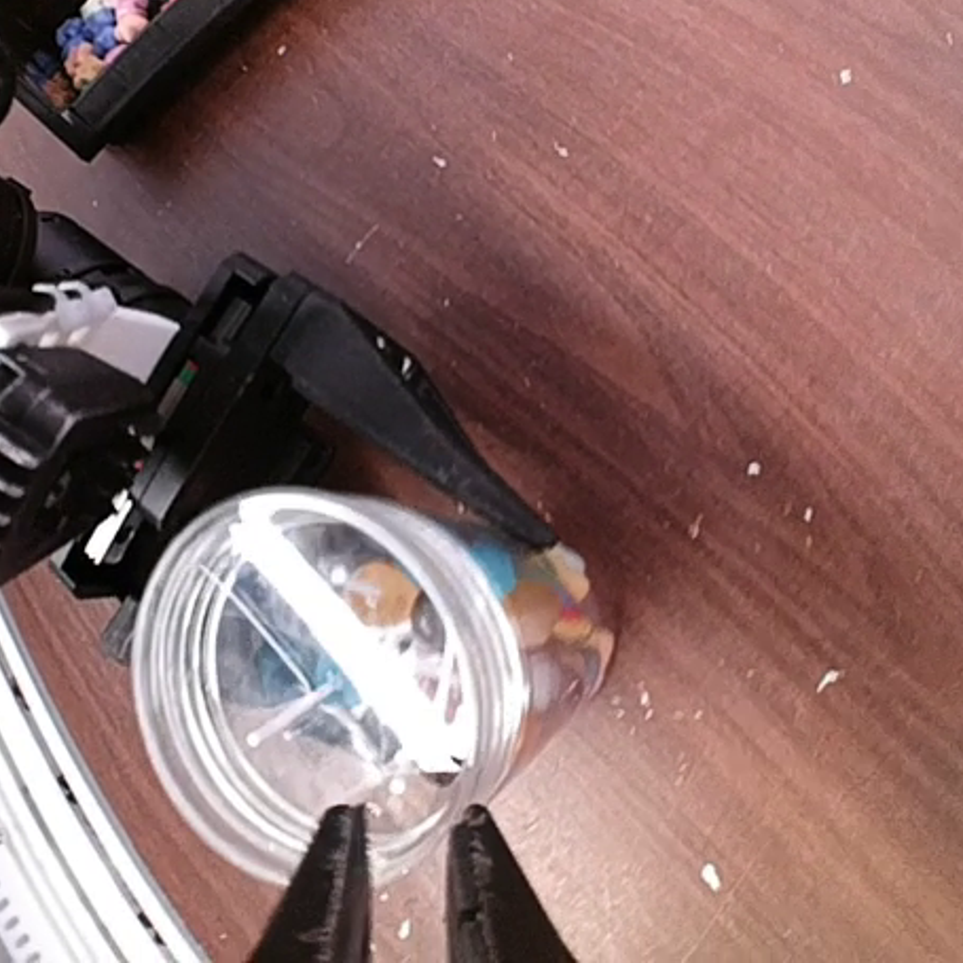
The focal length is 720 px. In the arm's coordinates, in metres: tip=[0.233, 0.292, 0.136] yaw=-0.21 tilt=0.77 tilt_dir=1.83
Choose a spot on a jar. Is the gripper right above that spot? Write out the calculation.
Jar: at (339, 650)
Spot straight below the gripper: (571, 723)
Error right in the picture ≈ -0.023 m
Error up in the picture ≈ 0.027 m
Picture right, in the arm's axes = (cos(yaw), sin(yaw)) = (cos(-0.21), sin(-0.21)) = (0.978, -0.208)
Picture up, in the arm's axes = (-sin(yaw), cos(yaw)) = (0.208, 0.978)
Move = error right * picture right + error up * picture up = -0.023 * (0.978, -0.208) + 0.027 * (0.208, 0.978) = (-0.017, 0.031) m
Target = tip + move = (0.233, 0.292) + (-0.017, 0.031) = (0.216, 0.323) m
Distance to move = sqrt((-0.017)^2 + 0.031^2) = 0.035 m
Lined up (within 0.02 m)? 0.035 >= 0.02, so no
